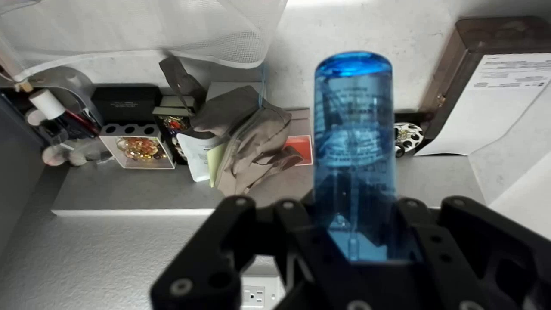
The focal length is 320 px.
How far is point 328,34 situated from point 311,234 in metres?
0.410

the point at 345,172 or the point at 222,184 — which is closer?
the point at 345,172

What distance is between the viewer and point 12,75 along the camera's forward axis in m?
0.471

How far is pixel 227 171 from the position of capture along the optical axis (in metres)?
0.473

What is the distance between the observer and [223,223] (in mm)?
111

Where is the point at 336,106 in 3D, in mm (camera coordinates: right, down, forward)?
(24, -21, 133)

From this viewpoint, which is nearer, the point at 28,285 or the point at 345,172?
the point at 345,172

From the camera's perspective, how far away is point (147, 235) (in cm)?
59.3

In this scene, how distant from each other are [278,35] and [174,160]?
32.9 centimetres

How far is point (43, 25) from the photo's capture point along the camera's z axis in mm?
455

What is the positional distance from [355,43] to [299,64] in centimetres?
9.0

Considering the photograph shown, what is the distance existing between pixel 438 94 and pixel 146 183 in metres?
0.556

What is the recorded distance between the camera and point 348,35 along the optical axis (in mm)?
455

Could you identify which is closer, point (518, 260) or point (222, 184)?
point (518, 260)

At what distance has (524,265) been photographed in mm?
94

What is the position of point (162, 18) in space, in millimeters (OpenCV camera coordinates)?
(-162, -193, 443)

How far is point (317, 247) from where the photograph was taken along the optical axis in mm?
94

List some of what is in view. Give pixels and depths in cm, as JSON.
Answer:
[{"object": "slim translucent blue bottle", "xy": [354, 116], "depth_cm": 12.9}]
